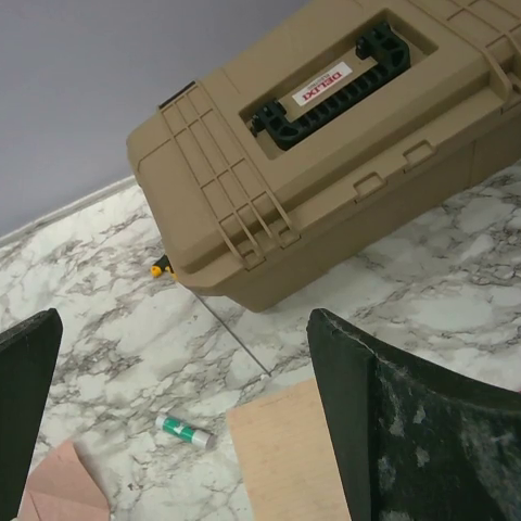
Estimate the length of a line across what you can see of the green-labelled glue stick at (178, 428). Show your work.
Actual size: about 8.4 cm
Edges: (156, 419), (213, 444)
Size in pixels = sqrt((213 - 156)^2 + (444 - 419)^2) = 62 px
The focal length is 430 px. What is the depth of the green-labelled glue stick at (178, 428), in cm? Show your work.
Depth = focal length * actual size / size in pixels = 430 * 8.4 / 62 = 58.3 cm
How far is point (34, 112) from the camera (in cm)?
65.9
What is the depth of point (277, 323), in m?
0.564
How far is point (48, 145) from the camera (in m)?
0.721
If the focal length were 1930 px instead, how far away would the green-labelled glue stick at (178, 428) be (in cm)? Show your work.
Depth = focal length * actual size / size in pixels = 1930 * 8.4 / 62 = 261.5 cm
